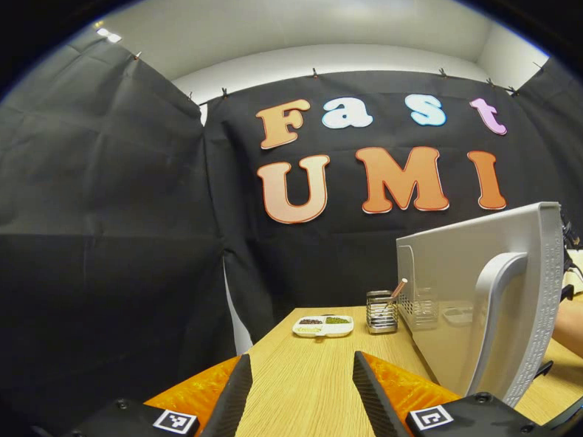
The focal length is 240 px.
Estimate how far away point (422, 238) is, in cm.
37.9
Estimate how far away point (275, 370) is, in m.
0.37
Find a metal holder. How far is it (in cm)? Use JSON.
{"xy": [381, 305], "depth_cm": 57.0}
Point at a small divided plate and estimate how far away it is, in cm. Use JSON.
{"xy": [303, 329], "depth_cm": 58.4}
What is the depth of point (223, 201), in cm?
103.1
